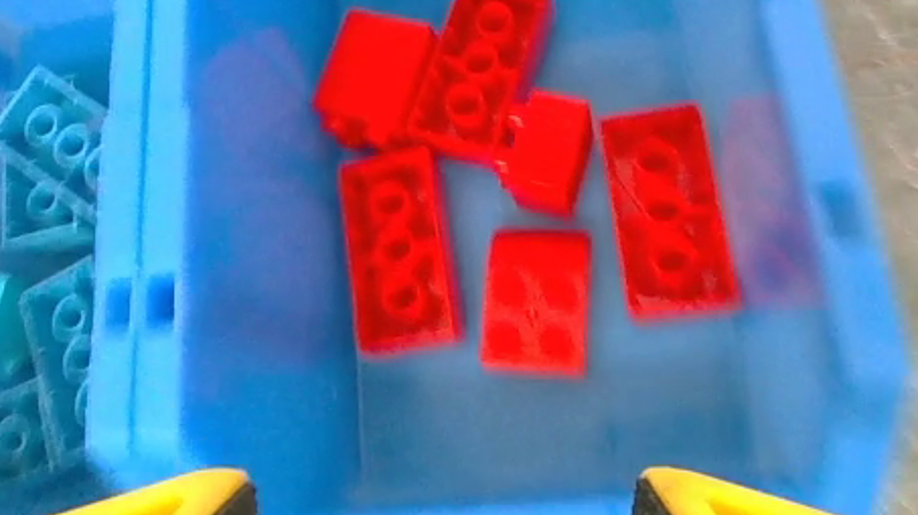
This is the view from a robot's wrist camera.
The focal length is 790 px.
1. Is pulling the red lego at (x=679, y=268) to the right in the photo a way to move it away from the glossy red brick at (x=540, y=268)?
yes
2. If you cropped inward from the left edge of this photo, which would be cut off first, the glossy red brick at (x=540, y=268) or the red lego at (x=679, y=268)?
the glossy red brick
